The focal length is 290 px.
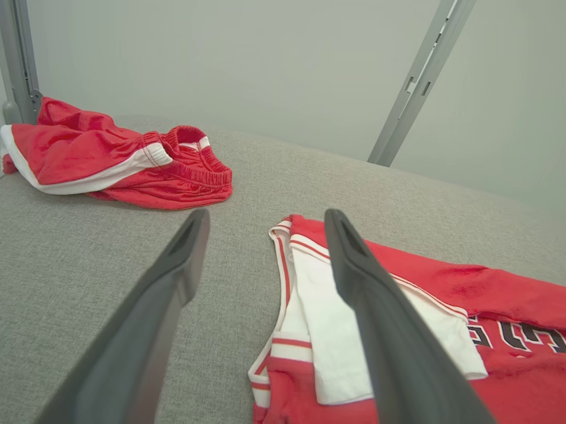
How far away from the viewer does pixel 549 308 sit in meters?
0.29

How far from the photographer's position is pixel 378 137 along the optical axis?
83.8 centimetres

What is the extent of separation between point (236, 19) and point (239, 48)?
0.210 ft

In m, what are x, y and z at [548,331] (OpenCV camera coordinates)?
(0.262, 0.118, 0.296)

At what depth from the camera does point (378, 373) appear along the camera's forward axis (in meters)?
0.07

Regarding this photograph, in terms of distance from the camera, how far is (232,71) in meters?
0.72

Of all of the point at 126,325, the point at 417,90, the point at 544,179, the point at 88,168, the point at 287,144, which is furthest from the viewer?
the point at 544,179

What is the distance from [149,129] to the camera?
0.44 m

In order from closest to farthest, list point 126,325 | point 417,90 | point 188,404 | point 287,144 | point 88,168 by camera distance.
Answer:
point 126,325 → point 188,404 → point 88,168 → point 287,144 → point 417,90

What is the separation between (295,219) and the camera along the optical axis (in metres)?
0.29

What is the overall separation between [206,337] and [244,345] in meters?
0.03

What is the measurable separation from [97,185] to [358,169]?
1.282 ft

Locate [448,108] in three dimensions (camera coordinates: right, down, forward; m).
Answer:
(0.444, -0.278, 0.791)

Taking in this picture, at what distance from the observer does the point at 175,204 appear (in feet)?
0.94

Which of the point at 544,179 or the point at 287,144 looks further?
the point at 544,179

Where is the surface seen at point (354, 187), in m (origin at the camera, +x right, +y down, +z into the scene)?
(0.102, -0.036, 0.426)

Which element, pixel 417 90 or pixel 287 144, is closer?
pixel 287 144

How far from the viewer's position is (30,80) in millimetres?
684

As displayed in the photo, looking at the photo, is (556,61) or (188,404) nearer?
(188,404)

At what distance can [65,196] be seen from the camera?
26.7 centimetres

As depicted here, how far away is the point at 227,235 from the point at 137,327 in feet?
0.72

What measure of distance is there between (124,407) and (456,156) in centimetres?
99.8

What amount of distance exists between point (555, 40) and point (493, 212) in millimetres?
546
